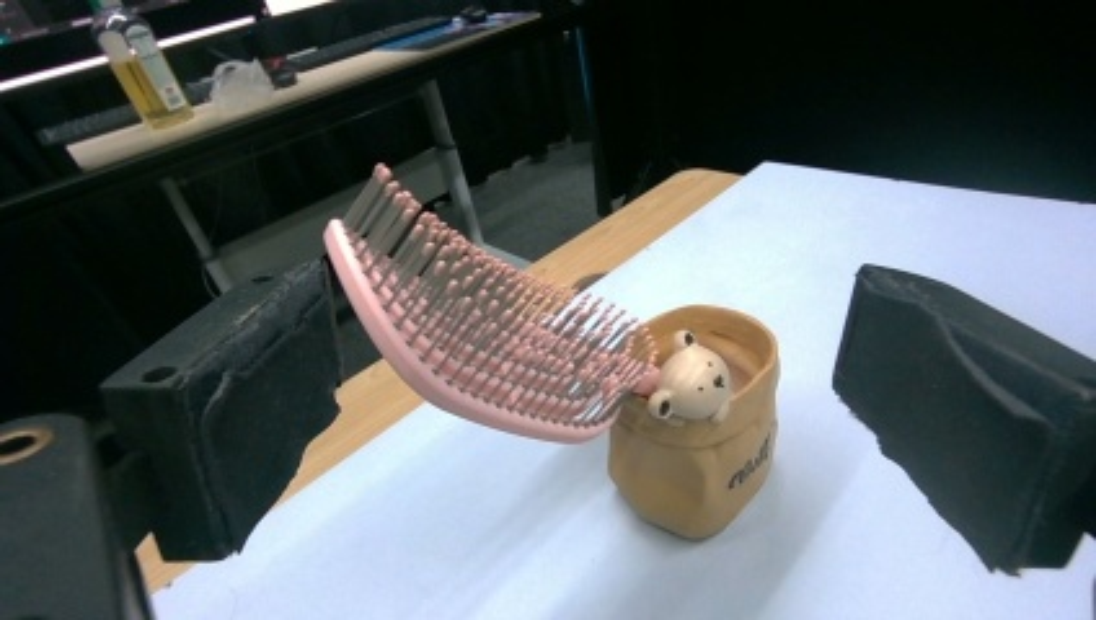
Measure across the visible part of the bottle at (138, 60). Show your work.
Real size ≈ 8.5 cm
Endpoints: (115, 72), (159, 50)
Size in pixels = √((159 - 115)² + (72 - 50)²) = 49 px
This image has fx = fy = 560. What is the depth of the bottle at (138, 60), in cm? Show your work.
Depth = focal length · real size / size in pixels = 560 · 8.5 / 49 = 97.1 cm
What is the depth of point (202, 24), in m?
1.27
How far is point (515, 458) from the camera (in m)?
0.32
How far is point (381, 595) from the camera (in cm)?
26.7
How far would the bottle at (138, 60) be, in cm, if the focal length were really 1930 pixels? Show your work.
Depth = focal length · real size / size in pixels = 1930 · 8.5 / 49 = 334.8 cm
